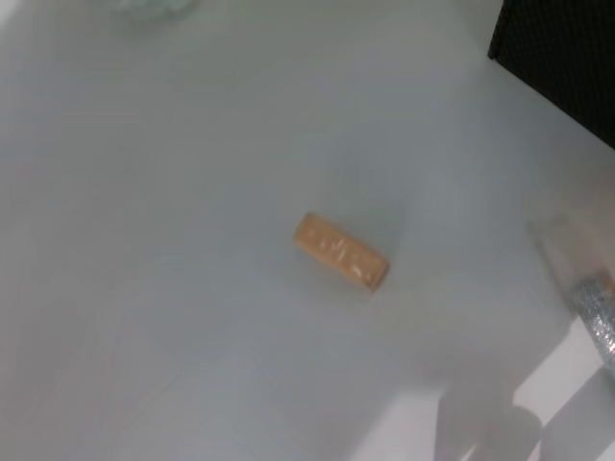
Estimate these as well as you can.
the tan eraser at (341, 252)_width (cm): 1.2
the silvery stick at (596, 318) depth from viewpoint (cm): 19.1
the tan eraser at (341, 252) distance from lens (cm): 19.4
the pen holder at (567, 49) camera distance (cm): 17.5
